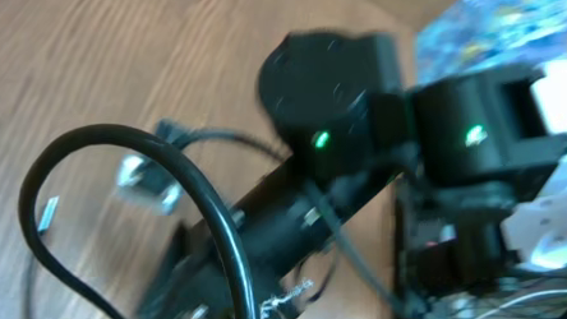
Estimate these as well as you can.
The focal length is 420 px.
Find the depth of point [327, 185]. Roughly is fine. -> 25 centimetres.
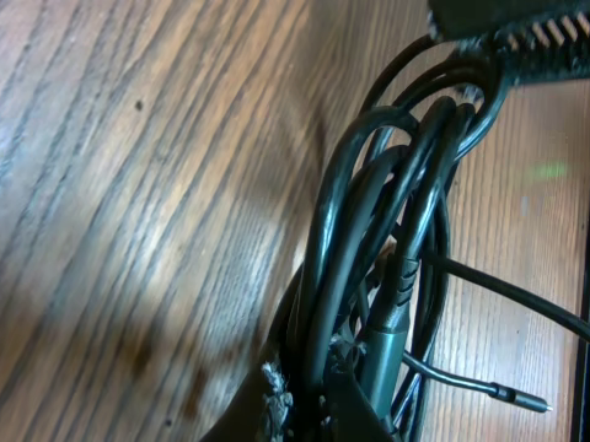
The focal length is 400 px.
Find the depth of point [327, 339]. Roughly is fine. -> 8 centimetres.
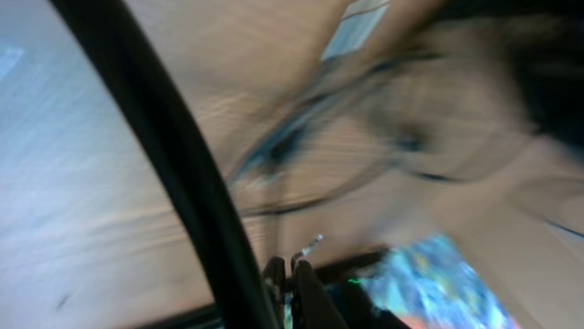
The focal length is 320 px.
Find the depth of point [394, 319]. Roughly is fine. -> 46 centimetres.
